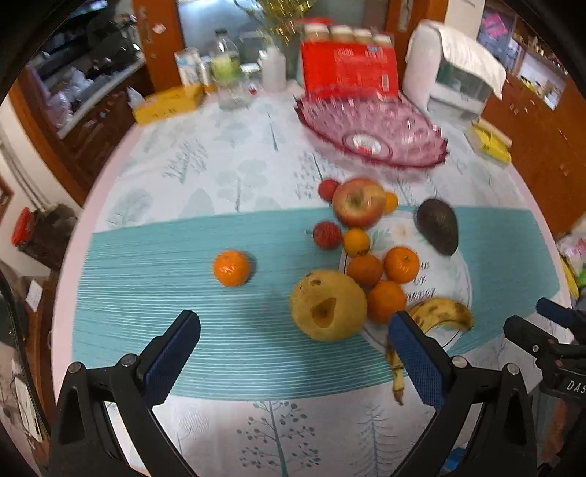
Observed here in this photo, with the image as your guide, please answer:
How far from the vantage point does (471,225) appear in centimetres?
29.7

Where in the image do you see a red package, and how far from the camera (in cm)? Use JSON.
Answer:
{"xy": [348, 70], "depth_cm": 39.2}

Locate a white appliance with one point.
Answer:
(454, 77)

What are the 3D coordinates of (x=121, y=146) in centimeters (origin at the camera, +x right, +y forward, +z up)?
(-42.9, 40.2, 25.6)

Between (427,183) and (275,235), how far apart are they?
28.6 cm

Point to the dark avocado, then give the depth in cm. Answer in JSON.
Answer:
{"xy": [438, 226], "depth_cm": 24.5}

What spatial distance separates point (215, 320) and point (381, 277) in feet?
0.609

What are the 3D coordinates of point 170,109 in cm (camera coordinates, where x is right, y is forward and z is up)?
(-30.8, 42.9, 35.4)

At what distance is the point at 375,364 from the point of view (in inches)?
8.13

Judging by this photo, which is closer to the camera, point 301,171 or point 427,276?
point 427,276

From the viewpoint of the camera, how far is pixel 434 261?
10.44 inches

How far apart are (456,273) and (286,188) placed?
276mm

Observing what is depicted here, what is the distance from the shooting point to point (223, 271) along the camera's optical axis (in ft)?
0.728

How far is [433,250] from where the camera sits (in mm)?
273

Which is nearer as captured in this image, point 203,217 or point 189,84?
point 203,217

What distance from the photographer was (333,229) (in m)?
0.249

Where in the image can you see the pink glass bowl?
[370, 128]

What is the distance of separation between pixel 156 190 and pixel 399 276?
0.379 meters

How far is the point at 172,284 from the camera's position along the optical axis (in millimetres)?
246

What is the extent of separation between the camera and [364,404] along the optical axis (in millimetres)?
186

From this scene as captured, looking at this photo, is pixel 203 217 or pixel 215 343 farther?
pixel 203 217

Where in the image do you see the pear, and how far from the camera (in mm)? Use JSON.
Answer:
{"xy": [328, 306], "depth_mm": 186}

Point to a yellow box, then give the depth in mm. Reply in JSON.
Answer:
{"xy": [169, 105], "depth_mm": 419}
